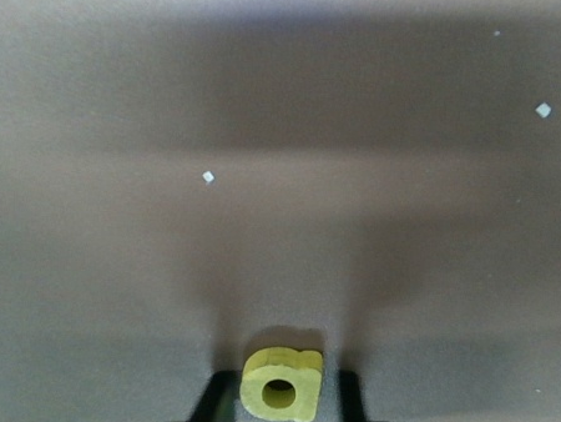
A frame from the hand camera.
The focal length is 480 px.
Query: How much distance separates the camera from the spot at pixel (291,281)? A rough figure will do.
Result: 5 inches
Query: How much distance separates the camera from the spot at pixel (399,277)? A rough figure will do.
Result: 5 inches
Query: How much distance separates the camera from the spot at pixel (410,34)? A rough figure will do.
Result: 4 inches
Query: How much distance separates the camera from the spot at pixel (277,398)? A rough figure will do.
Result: 6 inches
